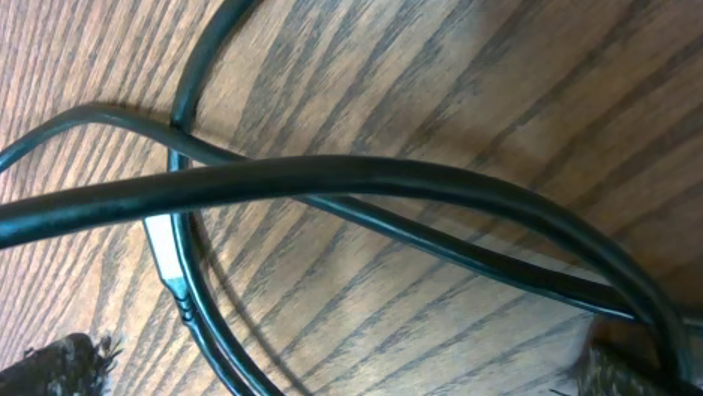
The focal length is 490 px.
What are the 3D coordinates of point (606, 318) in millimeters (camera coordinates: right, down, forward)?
(48, 23, 92)

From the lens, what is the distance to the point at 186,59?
0.367 ft

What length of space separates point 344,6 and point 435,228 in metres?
0.047

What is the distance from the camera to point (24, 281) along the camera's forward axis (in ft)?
0.679

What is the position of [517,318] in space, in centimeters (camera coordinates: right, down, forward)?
(3.4, 2.5, 10.1)

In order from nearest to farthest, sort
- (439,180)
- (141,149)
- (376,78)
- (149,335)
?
(439,180) → (376,78) → (141,149) → (149,335)

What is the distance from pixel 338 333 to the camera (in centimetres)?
12.9

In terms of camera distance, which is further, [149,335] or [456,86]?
[149,335]

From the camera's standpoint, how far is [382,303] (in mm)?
117

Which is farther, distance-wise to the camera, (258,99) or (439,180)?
(258,99)

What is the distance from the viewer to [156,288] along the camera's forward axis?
0.526 ft

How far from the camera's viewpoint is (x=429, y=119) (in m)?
0.091

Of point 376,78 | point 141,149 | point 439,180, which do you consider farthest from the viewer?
point 141,149

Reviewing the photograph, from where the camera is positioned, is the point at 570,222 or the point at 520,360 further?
the point at 520,360

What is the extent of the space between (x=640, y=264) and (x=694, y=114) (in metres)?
0.027

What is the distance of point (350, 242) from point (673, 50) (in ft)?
0.235

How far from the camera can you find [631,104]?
7.5cm

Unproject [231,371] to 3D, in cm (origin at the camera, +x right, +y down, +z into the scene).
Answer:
(-3.7, 5.3, 15.0)

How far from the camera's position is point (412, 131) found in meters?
0.094

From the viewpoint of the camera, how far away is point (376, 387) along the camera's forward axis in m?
0.131

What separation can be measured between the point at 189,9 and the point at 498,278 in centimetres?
8.7

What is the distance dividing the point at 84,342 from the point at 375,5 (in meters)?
0.081

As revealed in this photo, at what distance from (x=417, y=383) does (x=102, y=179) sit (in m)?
0.109
